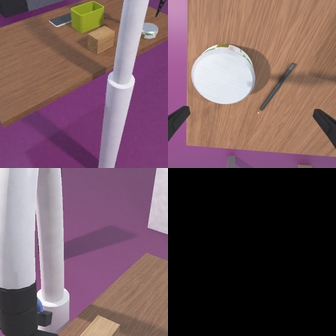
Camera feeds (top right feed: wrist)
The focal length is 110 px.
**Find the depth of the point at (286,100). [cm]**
About 22.6 cm

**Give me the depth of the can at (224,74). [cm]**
About 14.7 cm

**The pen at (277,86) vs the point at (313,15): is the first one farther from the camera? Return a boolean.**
True

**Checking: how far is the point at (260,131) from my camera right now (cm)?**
About 26.8 cm

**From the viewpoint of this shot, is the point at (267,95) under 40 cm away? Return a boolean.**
True

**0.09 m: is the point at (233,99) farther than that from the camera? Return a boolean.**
True

